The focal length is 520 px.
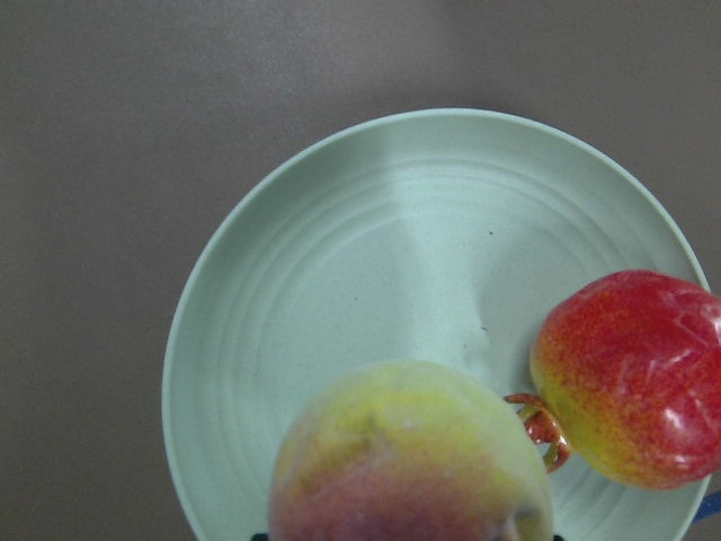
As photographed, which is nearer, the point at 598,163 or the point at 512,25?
the point at 598,163

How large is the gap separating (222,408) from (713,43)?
0.919 ft

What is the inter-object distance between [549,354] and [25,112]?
23.1 centimetres

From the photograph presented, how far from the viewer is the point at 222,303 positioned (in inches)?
8.16

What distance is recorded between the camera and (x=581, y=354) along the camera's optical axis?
0.582 feet

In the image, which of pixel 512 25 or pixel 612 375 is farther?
pixel 512 25

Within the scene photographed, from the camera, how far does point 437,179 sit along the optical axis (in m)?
0.23

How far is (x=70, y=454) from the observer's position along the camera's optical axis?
0.22m

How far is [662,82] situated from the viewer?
0.24 meters

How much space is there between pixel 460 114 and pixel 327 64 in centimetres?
6.5

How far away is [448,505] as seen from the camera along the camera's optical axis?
13.7cm

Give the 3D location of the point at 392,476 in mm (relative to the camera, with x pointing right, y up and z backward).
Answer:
(9, -56, -140)

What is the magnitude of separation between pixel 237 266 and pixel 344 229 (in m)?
0.05

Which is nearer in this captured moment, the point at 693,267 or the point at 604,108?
the point at 693,267

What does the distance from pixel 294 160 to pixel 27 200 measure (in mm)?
116

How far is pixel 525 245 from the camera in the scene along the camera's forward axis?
0.23 meters

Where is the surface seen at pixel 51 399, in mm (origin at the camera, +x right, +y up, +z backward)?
(-131, -55, -219)

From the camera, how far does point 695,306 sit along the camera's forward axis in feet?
0.55

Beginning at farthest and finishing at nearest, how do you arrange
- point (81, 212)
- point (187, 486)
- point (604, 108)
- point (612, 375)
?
1. point (604, 108)
2. point (81, 212)
3. point (187, 486)
4. point (612, 375)

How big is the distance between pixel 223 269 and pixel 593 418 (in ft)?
0.47

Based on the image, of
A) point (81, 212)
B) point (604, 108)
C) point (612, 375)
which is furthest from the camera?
point (604, 108)

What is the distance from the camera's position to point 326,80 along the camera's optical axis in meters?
0.23

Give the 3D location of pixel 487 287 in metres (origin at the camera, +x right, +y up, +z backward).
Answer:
(0.056, -0.009, -0.231)
